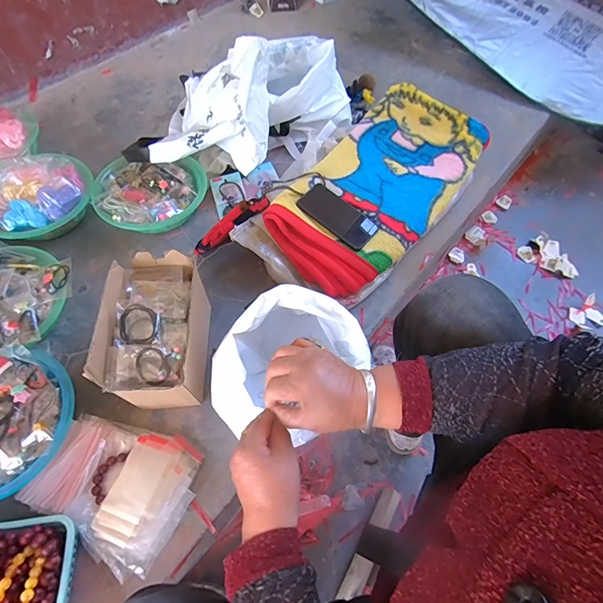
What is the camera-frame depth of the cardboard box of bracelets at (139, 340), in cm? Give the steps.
Edge pixels: (146, 252), (146, 408)
True size across the line of sight ≈ 26.0 cm
Size in the image = 408 − 252 = 156 px
Focal length ≈ 360 px
Distance from the camera = focal length × true size ÷ size in the image = 360 × 26.0 ÷ 156 = 60.0 cm
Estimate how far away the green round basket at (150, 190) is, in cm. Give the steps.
Edge pixels: (92, 193), (206, 193)
True size across the line of sight ≈ 25.6 cm
Size in the image = 206 − 92 = 114 px
Distance from the camera = focal length × true size ÷ size in the image = 360 × 25.6 ÷ 114 = 80.8 cm
